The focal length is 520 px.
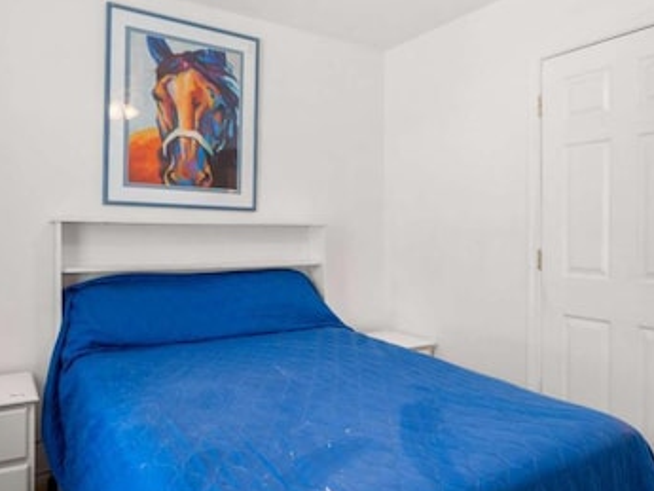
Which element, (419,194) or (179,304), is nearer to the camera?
(179,304)

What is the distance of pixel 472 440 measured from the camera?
1356 mm

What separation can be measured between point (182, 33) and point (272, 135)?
2.43 ft

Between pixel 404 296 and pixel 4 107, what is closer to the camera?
pixel 4 107

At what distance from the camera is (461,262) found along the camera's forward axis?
119 inches

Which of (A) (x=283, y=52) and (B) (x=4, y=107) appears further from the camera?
(A) (x=283, y=52)

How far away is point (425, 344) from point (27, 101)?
2.44 m

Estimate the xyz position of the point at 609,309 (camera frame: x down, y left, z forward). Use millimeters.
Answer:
(277, -1236, 2332)

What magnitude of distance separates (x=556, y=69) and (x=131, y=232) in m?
2.24

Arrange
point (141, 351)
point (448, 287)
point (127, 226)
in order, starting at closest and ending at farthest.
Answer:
point (141, 351)
point (127, 226)
point (448, 287)

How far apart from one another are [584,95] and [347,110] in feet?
4.76

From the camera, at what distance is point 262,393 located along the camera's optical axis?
173 cm

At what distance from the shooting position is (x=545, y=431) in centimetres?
140

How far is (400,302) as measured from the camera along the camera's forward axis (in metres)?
3.45

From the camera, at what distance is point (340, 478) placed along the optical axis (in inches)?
45.9

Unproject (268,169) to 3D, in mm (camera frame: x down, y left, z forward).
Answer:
(-454, 351, 3047)

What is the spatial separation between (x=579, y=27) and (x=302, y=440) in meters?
2.19

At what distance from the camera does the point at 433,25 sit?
3096 mm

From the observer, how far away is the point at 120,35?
251 cm

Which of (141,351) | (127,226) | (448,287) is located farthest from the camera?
(448,287)

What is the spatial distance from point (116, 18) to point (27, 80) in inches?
20.8

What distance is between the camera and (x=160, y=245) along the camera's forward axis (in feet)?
8.92

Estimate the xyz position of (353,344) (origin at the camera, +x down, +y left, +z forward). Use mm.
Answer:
(451, -120, 2434)
